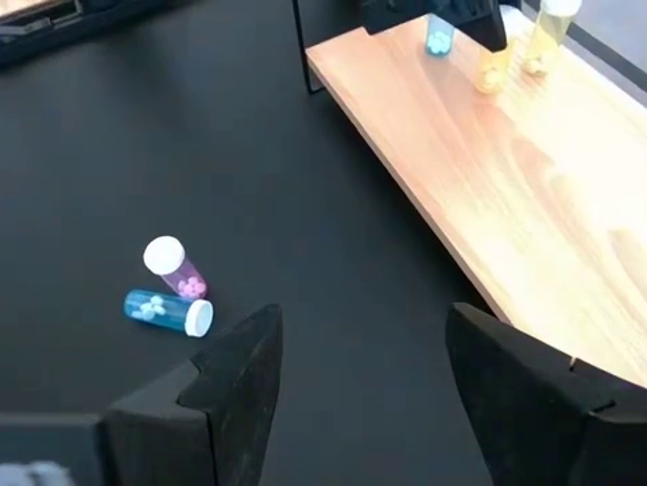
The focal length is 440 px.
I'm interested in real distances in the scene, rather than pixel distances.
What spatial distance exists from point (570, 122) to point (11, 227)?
0.49 metres

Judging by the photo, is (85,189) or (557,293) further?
(85,189)

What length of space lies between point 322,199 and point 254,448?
306 millimetres

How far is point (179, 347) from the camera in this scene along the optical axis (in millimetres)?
320

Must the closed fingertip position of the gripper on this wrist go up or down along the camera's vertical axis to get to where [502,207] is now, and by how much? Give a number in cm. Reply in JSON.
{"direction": "up", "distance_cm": 4.4}

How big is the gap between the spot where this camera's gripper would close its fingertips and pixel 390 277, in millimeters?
226

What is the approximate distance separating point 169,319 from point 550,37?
364 millimetres

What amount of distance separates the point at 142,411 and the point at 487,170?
30.8 cm

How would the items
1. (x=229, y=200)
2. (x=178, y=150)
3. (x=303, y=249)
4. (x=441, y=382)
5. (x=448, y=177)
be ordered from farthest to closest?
(x=178, y=150) > (x=229, y=200) > (x=303, y=249) > (x=448, y=177) > (x=441, y=382)

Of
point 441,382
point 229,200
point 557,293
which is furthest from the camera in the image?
point 229,200

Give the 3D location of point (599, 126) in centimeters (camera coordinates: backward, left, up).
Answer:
(-32.9, -20.9, 8.8)

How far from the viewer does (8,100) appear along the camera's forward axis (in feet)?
1.60

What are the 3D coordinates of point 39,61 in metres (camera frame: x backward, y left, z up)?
(-0.519, 0.342, 0.218)

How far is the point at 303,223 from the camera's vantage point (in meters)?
0.36

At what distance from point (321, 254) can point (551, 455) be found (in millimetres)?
286

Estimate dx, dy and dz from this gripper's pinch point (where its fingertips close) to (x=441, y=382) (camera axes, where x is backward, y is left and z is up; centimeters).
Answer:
(-18.0, -6.8, -7.4)

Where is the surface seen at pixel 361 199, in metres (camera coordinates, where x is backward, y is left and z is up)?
(-0.371, -0.032, 0.037)

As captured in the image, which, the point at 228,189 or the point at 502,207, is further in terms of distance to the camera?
the point at 228,189

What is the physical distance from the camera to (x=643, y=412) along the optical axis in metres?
0.06

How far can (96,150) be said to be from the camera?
43.3cm

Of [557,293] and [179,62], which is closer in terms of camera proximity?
[557,293]

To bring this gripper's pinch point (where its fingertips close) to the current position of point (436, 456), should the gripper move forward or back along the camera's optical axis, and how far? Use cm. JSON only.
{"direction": "forward", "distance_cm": 15.8}

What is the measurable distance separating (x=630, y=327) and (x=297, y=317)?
0.21 meters

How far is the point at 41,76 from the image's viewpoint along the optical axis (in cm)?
50.3

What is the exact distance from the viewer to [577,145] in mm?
322

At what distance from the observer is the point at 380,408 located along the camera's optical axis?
0.28 m

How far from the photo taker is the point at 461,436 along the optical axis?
271 mm
